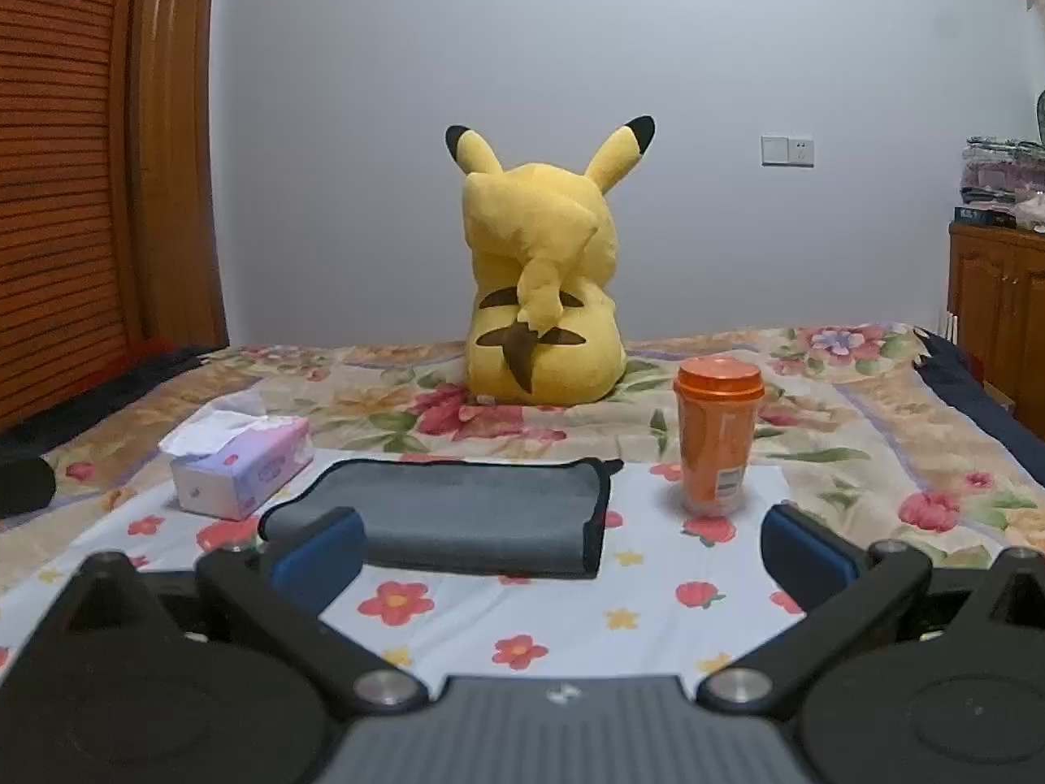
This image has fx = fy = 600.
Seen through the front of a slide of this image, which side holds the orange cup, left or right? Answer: right
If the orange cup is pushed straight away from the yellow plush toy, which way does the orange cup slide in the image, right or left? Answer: right
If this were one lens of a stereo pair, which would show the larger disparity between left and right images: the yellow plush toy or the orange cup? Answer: the orange cup
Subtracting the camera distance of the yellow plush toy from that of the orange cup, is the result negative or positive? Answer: negative
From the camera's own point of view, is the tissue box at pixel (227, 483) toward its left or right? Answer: left
